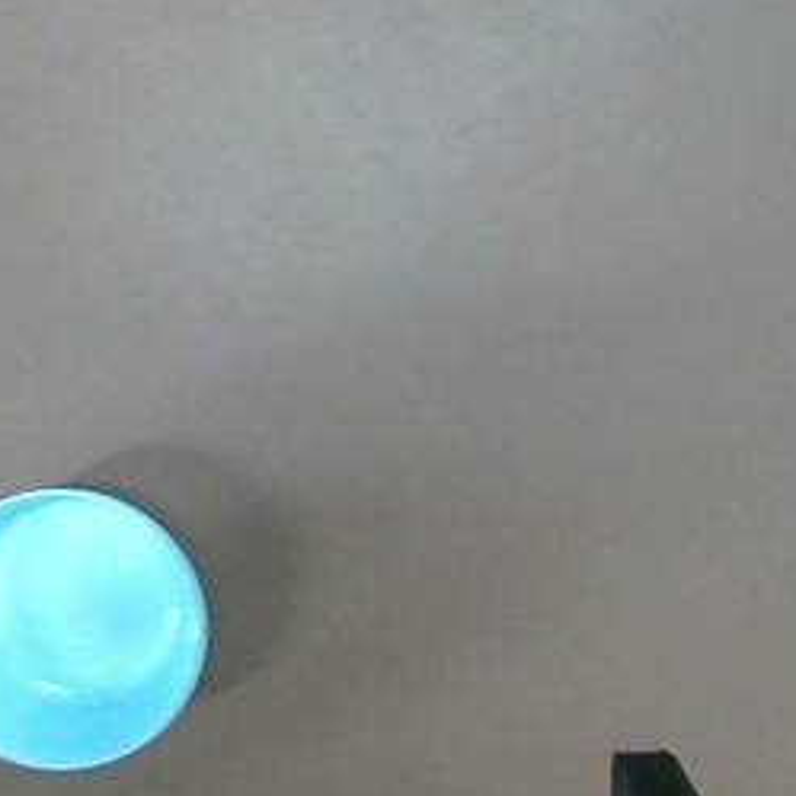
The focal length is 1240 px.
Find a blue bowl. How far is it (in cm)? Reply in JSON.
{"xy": [62, 612], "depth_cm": 55.9}
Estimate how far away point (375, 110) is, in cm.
55.0
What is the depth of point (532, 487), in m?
0.56
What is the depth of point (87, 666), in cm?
56.0
